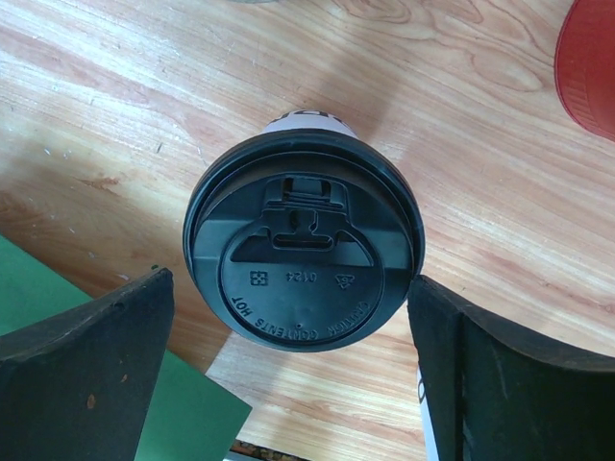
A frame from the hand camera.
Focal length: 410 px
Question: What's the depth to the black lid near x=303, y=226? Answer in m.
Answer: Roughly 0.136 meters

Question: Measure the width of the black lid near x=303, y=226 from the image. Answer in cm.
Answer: Roughly 8.4 centimeters

